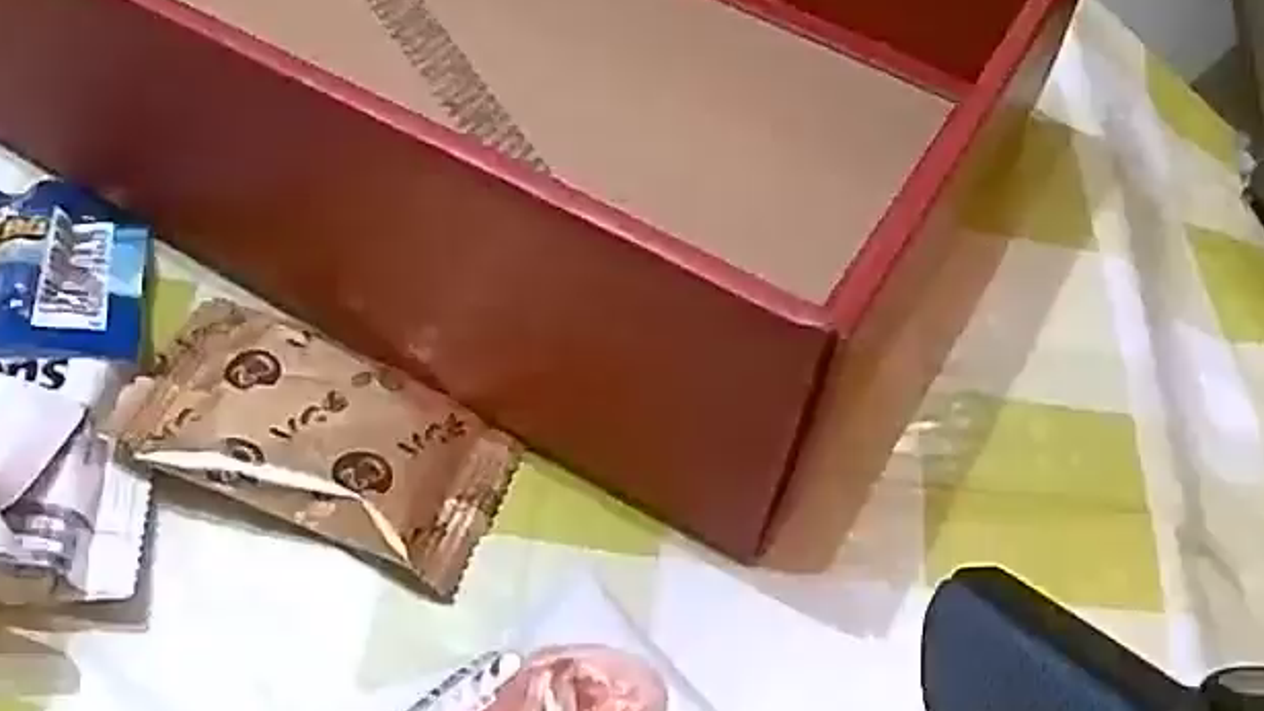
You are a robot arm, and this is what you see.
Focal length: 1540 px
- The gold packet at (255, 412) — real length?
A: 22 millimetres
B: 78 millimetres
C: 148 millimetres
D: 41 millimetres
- B
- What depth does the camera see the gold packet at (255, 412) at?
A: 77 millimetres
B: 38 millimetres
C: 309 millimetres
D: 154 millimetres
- C
